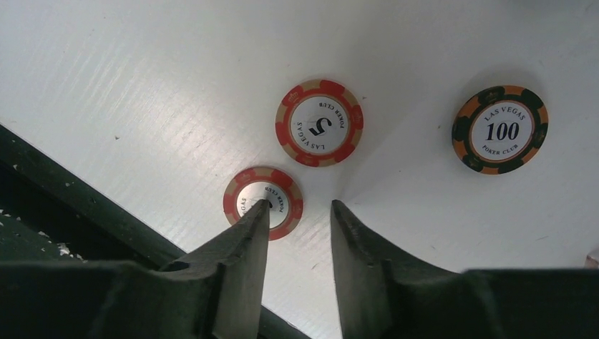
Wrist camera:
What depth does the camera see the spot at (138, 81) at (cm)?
Approximately 14.0 centimeters.
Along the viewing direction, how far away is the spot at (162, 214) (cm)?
The camera is 16.2 centimeters from the spot at (162, 214).
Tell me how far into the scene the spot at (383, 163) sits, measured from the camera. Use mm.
147 millimeters.
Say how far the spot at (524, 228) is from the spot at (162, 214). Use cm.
Straight line: 18.7 centimeters.
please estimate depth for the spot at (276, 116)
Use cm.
I'd say 14.2 centimeters.
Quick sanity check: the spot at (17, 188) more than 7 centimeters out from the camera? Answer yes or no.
yes
